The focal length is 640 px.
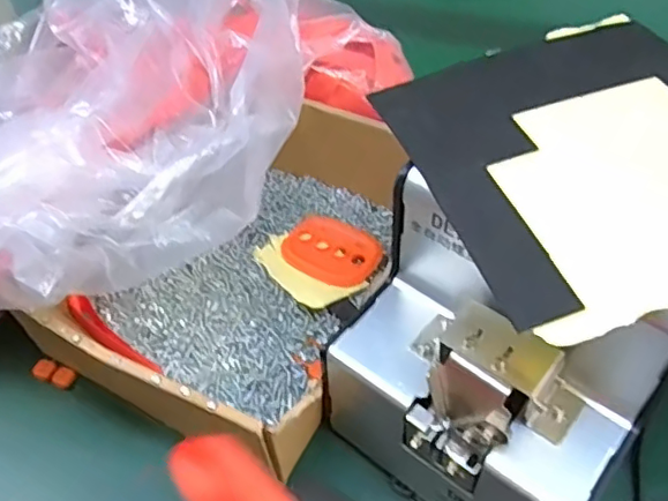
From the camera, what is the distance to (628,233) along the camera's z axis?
0.782 ft

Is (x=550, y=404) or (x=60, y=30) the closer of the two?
(x=550, y=404)

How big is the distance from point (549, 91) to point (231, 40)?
168 millimetres

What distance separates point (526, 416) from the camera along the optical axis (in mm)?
263

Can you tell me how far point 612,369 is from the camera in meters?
0.278

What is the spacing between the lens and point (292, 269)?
0.408 metres

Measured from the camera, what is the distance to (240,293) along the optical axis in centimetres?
40.0

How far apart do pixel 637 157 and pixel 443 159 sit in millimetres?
80

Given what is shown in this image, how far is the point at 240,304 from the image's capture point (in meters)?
0.395

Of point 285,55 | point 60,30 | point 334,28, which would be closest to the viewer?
point 285,55

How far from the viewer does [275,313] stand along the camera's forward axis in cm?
39.0

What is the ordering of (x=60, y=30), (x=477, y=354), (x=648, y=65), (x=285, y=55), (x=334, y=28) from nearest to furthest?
1. (x=477, y=354)
2. (x=648, y=65)
3. (x=285, y=55)
4. (x=60, y=30)
5. (x=334, y=28)

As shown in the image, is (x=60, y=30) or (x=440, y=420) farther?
(x=60, y=30)

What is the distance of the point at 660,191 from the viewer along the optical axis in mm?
252

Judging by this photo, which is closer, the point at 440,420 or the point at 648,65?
the point at 440,420

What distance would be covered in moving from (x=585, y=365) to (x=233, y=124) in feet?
0.651

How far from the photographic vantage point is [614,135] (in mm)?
275

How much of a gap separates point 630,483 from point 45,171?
32.5 cm

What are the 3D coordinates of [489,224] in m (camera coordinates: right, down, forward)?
(0.060, -0.010, 0.246)

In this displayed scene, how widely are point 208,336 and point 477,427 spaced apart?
17.7cm

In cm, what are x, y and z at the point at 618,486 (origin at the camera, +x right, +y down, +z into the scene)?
(14.4, 11.9, 32.3)

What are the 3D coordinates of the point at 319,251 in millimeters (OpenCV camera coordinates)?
(-10, 0, 415)

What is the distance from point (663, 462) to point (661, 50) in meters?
0.207
